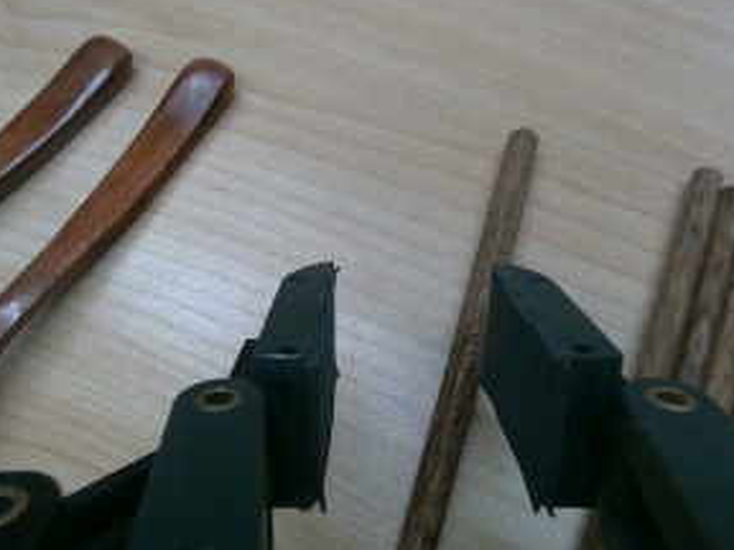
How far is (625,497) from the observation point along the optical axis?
0.218 ft

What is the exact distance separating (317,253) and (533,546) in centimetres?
8.0

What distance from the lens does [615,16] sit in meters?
0.170

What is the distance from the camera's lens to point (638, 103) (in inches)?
6.12

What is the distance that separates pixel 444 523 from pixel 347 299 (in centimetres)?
5.3

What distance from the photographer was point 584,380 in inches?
2.73

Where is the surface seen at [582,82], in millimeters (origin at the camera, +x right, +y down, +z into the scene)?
(62, -56, 159)

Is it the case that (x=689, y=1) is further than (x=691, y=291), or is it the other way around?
(x=689, y=1)

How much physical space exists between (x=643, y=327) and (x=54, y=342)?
5.39 inches

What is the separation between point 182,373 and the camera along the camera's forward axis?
12.5cm

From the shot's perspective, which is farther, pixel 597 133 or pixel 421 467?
pixel 597 133

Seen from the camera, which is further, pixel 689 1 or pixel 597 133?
pixel 689 1

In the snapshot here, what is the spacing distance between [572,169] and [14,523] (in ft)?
0.457

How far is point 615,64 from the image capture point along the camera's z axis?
0.531 feet

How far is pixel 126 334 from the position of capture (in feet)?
0.423

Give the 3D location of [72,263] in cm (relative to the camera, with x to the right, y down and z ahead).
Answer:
(-6.9, -0.3, 12.8)

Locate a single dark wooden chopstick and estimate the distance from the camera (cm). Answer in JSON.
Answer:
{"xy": [490, 240], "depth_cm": 13.6}

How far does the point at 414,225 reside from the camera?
0.460ft
